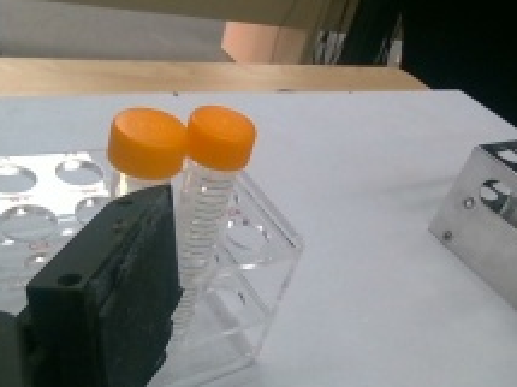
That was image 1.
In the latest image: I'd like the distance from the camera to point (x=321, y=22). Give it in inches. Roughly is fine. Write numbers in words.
seventy-two inches

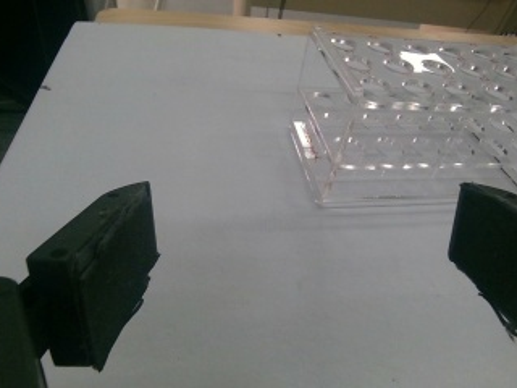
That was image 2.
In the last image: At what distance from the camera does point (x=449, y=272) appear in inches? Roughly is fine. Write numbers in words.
seven inches

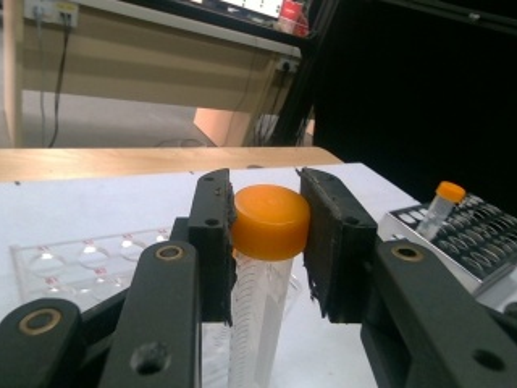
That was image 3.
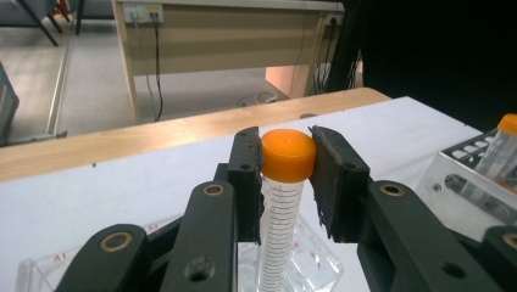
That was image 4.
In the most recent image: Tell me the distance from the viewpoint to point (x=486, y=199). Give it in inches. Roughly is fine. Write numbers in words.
nine inches

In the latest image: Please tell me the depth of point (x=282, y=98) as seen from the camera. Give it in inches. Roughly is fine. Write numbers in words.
eighty-two inches

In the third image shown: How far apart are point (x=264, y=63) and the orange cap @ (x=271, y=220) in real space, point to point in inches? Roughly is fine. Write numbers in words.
seventy-two inches

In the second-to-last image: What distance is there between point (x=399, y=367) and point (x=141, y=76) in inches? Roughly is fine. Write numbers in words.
sixty-four inches

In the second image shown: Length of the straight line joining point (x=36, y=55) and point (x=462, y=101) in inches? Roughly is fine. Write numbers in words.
fifty-two inches

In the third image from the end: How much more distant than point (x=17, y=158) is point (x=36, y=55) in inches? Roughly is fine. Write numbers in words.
thirty-seven inches

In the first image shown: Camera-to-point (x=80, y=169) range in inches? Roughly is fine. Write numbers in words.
eight inches

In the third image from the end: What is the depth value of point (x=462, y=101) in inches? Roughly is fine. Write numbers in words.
seven inches

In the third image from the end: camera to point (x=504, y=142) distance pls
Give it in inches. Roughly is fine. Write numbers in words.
eight inches

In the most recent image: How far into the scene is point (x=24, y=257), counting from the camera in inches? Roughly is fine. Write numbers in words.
eight inches

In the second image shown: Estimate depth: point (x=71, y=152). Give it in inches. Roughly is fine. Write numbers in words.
eight inches

